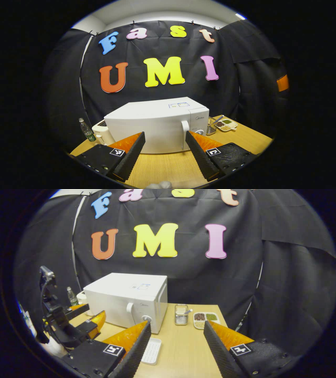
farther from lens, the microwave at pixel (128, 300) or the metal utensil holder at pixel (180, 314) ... metal utensil holder
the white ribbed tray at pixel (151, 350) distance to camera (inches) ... 15.8
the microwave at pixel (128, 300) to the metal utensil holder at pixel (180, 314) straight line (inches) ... 12.8
